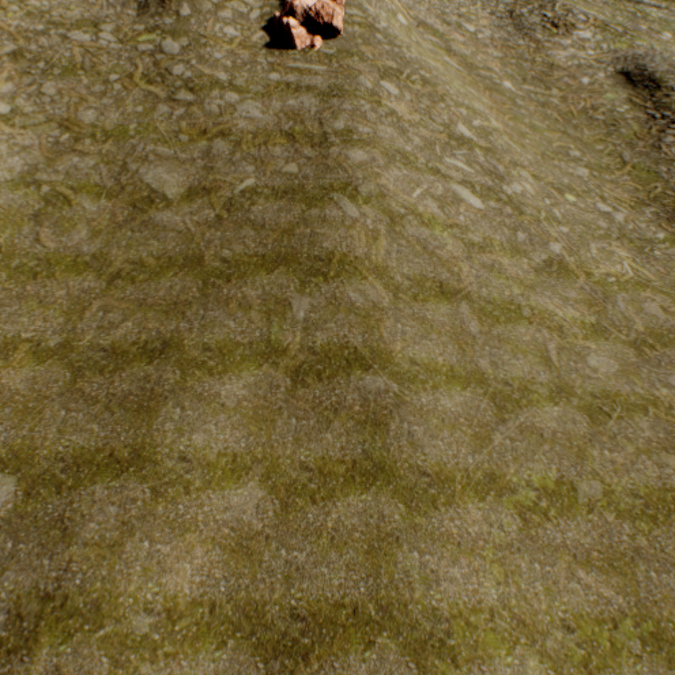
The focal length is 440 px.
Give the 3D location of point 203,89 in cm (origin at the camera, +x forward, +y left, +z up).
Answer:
(1798, 569, 1053)

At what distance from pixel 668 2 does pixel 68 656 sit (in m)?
73.0

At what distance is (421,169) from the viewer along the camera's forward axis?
1757cm

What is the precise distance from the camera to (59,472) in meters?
10.5

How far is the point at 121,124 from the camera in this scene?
1685 centimetres

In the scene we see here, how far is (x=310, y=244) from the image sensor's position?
46.7ft

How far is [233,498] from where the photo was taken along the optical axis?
34.4 feet

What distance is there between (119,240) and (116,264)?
40.7 inches

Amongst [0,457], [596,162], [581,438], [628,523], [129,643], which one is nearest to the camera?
[129,643]

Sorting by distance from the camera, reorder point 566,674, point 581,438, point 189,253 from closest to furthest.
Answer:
point 566,674, point 581,438, point 189,253

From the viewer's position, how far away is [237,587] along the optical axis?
9650 millimetres

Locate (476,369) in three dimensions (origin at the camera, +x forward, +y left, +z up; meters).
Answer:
(13.56, -4.29, -0.97)

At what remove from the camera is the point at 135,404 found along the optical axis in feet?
37.5

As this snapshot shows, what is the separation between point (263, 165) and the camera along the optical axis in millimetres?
16078

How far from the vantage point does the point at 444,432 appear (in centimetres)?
1203

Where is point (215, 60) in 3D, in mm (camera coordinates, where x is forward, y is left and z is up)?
(18873, 5437, 12350)

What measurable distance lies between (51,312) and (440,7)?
36608mm

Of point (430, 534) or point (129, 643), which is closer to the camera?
point (129, 643)

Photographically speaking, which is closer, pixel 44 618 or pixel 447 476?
pixel 44 618

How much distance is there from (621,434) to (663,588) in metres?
4.02

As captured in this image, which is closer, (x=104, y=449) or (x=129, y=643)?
(x=129, y=643)

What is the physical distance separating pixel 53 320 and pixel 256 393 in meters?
6.58

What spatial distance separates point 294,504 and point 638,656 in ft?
27.1
